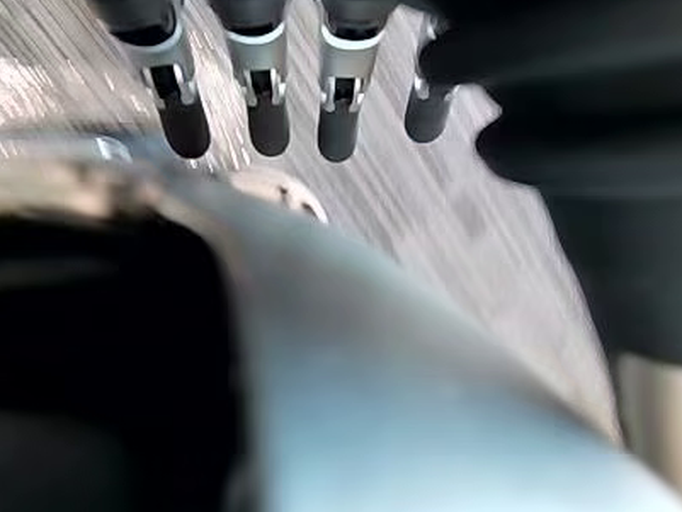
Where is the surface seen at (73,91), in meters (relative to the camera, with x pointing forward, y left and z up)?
(0.473, 0.260, 0.161)

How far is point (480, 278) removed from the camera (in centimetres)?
70.3

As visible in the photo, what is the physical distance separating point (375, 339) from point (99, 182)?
0.089m

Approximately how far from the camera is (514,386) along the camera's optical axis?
0.278ft

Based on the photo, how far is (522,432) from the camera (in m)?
0.077

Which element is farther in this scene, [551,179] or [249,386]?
[249,386]

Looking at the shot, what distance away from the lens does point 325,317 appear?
0.093 meters

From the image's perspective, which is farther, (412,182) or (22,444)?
(412,182)

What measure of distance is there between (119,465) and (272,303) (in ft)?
0.120

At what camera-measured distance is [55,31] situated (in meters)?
0.453

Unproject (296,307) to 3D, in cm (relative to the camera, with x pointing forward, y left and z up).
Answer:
(9.5, 0.8, -0.9)

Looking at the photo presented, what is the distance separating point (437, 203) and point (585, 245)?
1.933ft

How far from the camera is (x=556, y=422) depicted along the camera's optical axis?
8.0 cm

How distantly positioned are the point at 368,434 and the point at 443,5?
5.7 centimetres

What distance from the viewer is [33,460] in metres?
0.072

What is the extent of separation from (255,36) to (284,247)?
6.7cm

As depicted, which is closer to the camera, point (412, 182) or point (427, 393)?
point (427, 393)

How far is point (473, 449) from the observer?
0.244 feet

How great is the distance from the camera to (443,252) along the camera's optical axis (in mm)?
668

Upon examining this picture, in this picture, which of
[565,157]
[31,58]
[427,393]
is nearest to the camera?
[565,157]

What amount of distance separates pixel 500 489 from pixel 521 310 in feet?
2.355

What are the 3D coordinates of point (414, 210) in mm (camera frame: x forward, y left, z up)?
(637, -88, 57)

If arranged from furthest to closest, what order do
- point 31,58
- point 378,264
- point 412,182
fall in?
point 412,182 → point 31,58 → point 378,264
